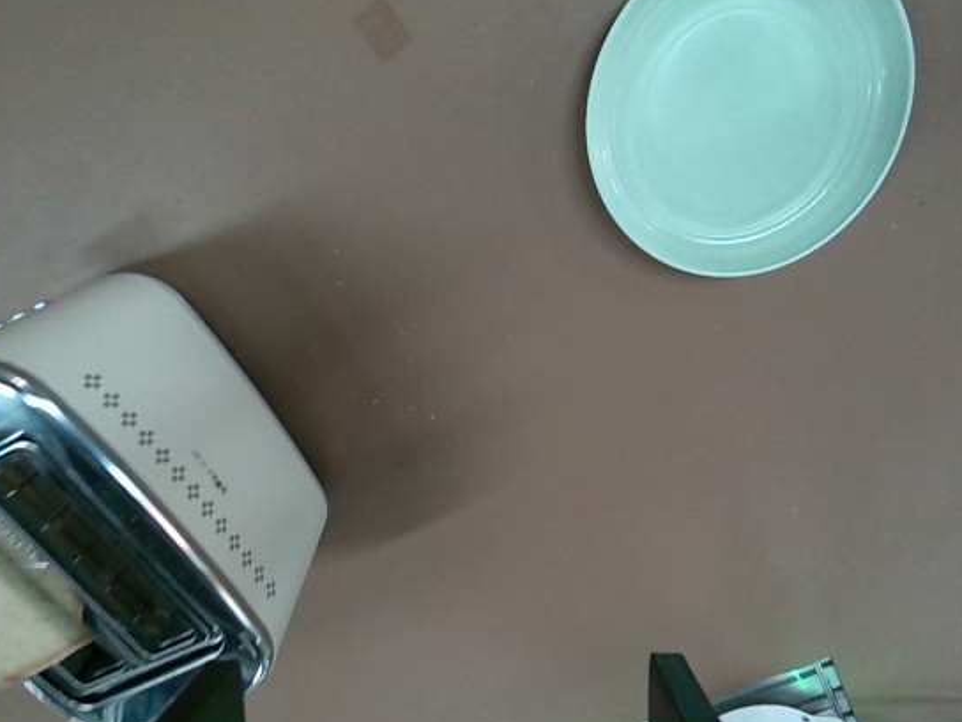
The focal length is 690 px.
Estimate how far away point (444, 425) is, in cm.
53.8
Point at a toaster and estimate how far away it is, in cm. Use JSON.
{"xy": [96, 427], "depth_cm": 34.8}
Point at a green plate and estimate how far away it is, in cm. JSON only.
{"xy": [748, 105], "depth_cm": 43.4}
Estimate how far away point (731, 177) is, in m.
0.452
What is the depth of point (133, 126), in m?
0.440
